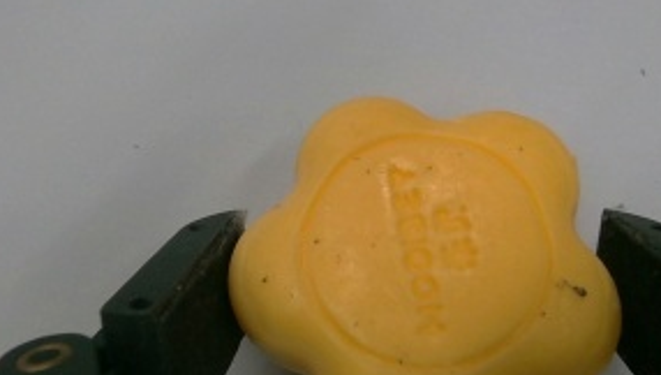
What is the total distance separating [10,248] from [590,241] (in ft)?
0.449

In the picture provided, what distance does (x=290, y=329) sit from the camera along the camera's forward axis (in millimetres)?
71

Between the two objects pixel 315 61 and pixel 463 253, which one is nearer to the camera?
pixel 463 253

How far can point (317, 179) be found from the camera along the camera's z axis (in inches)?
3.10

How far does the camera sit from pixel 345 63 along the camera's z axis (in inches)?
5.35

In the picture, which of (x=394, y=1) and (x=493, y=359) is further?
(x=394, y=1)

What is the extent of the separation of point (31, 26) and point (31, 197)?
55 mm

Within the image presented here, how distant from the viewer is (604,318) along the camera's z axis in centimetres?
6.7

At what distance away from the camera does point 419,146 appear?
77 mm

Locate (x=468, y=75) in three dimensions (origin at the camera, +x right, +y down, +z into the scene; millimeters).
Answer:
(36, -29, 131)

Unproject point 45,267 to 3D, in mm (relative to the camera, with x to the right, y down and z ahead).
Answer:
(-67, 19, 121)

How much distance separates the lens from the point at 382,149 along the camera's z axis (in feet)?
0.254

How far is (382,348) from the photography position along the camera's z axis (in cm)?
6.5

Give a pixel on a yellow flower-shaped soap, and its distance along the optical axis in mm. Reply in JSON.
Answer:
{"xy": [421, 292], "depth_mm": 67}

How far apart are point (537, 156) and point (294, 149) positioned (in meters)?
0.065

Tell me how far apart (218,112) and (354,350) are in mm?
85

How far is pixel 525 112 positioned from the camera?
0.125m
